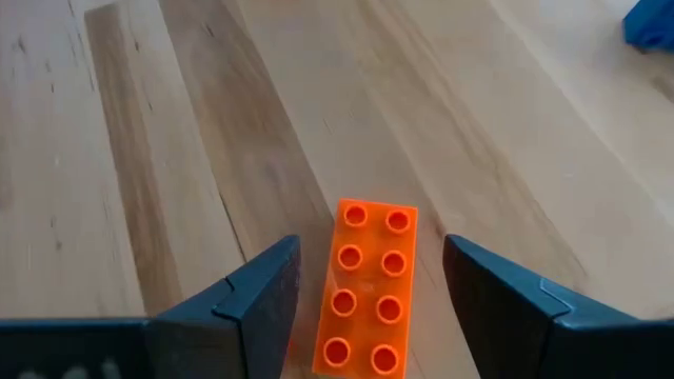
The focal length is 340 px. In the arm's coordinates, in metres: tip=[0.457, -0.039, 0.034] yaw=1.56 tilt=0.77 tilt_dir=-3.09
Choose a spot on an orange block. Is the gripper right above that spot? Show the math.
Orange block: at (368, 290)
Going straight down, the gripper lands at: (376, 259)
Error right in the picture ~ -0.004 m
Error up in the picture ~ -0.011 m
Picture right, in the arm's axes = (cos(yaw), sin(yaw)) = (cos(1.56), sin(1.56)) = (0.011, 1.000)
Picture up, in the arm's axes = (-sin(yaw), cos(yaw)) = (-1.000, 0.011)
Move = error right * picture right + error up * picture up = -0.004 * (0.011, 1.000) + (-0.011) * (-1.000, 0.011) = (0.011, -0.004) m
New position = tip + move = (0.457, -0.039) + (0.011, -0.004) = (0.468, -0.043) m
Distance to move = sqrt(0.011**2 + (-0.004)**2) = 0.012 m
Lined up (within 0.02 m)? 0.012 < 0.02, so yes
